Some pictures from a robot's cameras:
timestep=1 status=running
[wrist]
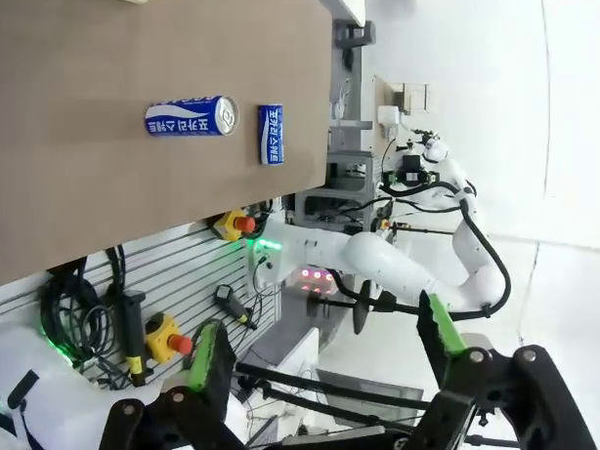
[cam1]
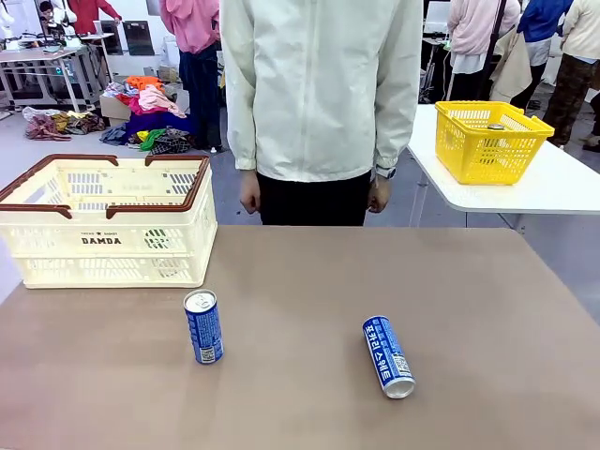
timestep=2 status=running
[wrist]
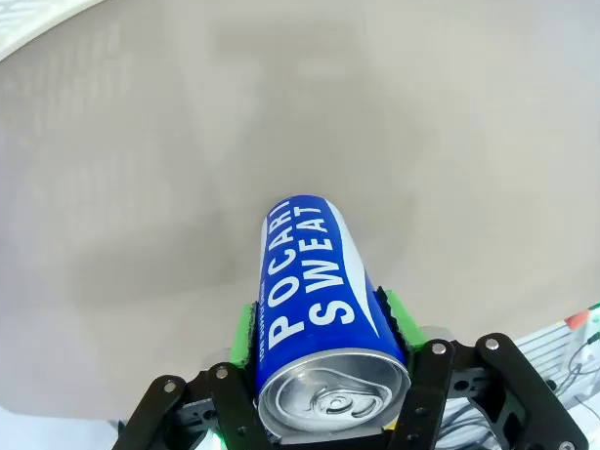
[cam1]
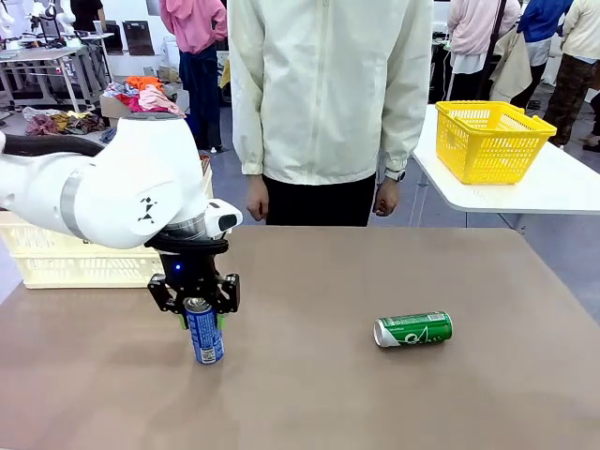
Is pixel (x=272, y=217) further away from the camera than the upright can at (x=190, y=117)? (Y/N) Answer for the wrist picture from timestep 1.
Y.
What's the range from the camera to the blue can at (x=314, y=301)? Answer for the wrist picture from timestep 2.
4.6 inches.
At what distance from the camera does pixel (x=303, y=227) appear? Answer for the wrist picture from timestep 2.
6.6 inches.
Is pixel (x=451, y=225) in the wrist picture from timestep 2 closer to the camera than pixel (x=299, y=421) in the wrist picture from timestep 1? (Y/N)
Y.
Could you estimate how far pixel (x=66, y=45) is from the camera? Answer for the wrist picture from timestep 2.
6.3 inches.
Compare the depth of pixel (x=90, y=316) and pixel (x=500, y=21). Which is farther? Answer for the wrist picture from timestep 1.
Pixel (x=500, y=21).
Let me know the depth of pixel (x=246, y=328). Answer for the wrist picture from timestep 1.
41.9 inches.
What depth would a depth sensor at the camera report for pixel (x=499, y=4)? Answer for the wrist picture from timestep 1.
134.9 inches.
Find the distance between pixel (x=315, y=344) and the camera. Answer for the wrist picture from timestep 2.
3.9 inches.
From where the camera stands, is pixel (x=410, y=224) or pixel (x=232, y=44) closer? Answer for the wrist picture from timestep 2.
Pixel (x=232, y=44).
